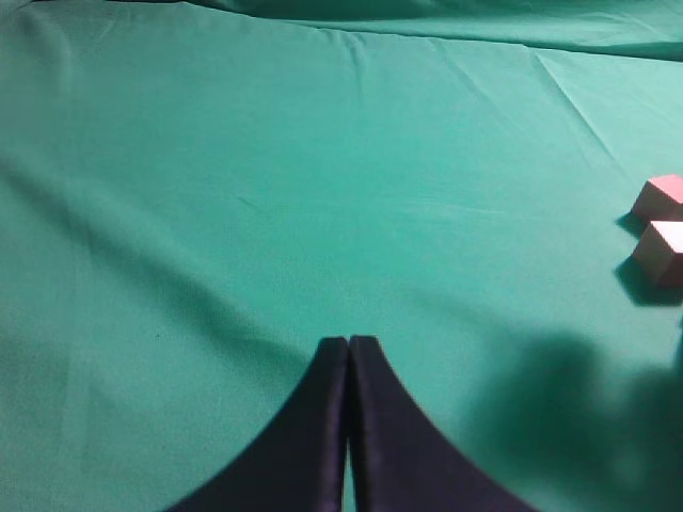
Given the spot at (556,102) and the spot at (402,270), the farther one from the lens is the spot at (556,102).
From the viewpoint of this photo, the spot at (633,187) is 15.0 inches away.
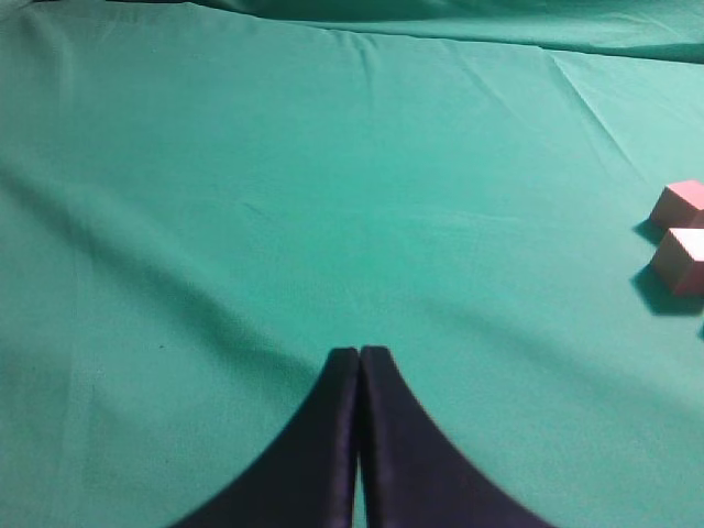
From the viewpoint of this photo, the spot at (97,439) is 8.1 inches away.
